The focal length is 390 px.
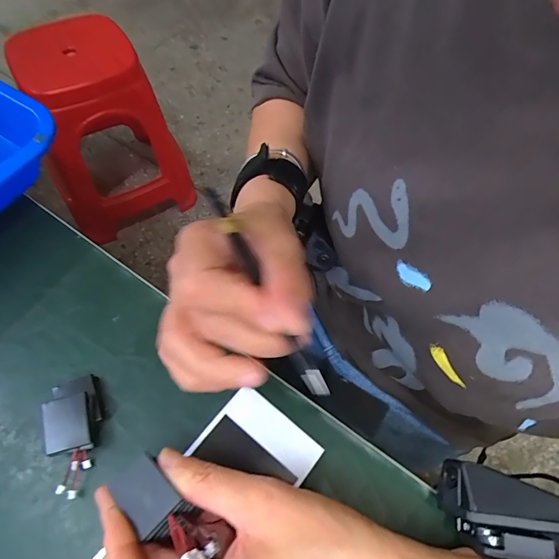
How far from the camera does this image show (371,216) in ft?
0.865

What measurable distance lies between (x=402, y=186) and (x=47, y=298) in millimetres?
260

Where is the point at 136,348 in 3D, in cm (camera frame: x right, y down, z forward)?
(-10.0, 4.8, 27.4)

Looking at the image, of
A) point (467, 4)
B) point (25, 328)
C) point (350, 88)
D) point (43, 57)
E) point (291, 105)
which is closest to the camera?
point (467, 4)

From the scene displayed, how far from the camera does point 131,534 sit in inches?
7.12

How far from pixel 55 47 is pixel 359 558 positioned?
111.2cm

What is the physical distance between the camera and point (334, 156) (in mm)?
286

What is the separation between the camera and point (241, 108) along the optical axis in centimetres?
148.8

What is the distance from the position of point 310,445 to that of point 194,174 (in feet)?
3.853

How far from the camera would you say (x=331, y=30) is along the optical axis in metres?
0.239

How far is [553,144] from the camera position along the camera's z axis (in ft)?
0.555

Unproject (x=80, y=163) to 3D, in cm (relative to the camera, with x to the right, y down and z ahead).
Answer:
(-48.9, -28.6, 97.1)

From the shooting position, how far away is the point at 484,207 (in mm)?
204

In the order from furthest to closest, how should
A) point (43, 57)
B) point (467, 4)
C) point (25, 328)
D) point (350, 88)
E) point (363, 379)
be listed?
1. point (43, 57)
2. point (363, 379)
3. point (25, 328)
4. point (350, 88)
5. point (467, 4)

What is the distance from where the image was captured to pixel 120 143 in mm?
1334

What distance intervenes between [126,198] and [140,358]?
0.915 metres

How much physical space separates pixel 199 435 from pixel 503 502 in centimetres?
17.5

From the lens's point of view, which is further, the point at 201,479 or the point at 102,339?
the point at 102,339

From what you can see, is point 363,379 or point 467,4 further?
point 363,379

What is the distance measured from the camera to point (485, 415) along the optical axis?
0.285 meters

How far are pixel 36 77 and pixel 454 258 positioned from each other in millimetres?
966

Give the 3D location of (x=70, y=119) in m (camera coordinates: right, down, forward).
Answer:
(-0.472, -0.363, 0.895)
